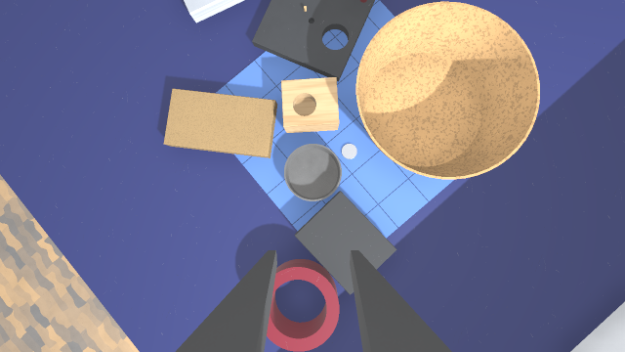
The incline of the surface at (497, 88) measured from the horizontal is 76 deg.
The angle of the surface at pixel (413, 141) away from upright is 90 deg.
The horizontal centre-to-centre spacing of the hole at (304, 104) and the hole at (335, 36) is 121 mm.
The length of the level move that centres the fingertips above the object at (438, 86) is 217 mm.
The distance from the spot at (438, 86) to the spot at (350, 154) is 167 mm.
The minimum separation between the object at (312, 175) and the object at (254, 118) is 28 mm.
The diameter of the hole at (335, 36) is 41 mm.
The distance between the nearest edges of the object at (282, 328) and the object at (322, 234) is 5 mm.
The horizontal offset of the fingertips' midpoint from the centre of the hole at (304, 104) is 150 mm.
